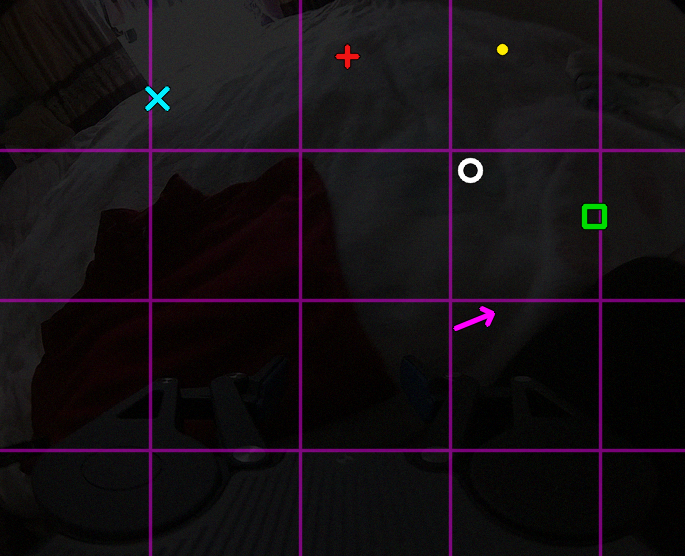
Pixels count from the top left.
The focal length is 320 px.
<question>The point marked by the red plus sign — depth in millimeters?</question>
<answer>481</answer>
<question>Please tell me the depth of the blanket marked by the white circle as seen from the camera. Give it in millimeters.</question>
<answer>236</answer>
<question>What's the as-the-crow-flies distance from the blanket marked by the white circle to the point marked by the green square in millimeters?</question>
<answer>109</answer>
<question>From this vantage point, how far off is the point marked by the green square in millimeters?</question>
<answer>167</answer>
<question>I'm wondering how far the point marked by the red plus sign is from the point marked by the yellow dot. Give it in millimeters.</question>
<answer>286</answer>
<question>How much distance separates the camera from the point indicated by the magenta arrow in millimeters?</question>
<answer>158</answer>
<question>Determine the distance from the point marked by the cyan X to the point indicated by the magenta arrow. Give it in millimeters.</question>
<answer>1144</answer>
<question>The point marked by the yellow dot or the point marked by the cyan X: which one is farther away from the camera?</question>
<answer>point marked by the cyan X</answer>
